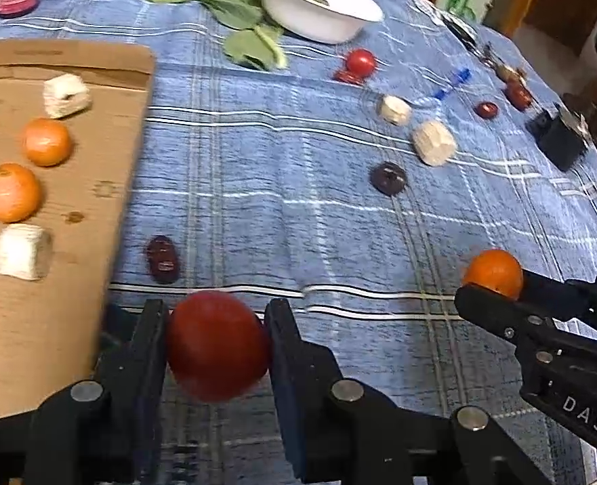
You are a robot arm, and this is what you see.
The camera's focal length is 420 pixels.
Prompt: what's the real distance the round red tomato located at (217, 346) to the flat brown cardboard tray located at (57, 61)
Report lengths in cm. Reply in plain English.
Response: Approximately 28.8 cm.

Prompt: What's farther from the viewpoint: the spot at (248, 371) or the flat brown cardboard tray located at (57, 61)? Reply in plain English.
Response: The farther one is the flat brown cardboard tray located at (57, 61).

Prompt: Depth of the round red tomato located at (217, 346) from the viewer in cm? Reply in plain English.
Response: 10.3 cm from the camera.

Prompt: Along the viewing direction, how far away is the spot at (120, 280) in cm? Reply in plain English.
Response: Looks like 21.1 cm.

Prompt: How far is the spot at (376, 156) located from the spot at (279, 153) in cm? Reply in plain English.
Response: Roughly 8.2 cm in a straight line.

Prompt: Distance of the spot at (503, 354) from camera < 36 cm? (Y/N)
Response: Y.

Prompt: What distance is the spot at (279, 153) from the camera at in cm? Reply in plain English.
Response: 30.3 cm or so.

